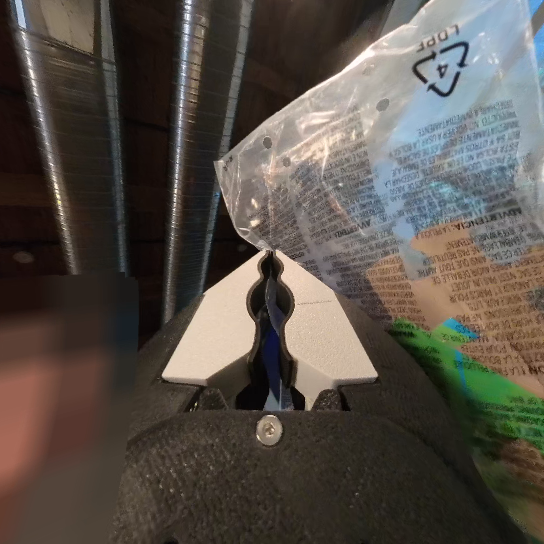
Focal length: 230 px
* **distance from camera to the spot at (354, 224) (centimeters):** 12.4
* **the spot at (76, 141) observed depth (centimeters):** 141.4
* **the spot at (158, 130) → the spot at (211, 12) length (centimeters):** 110.4
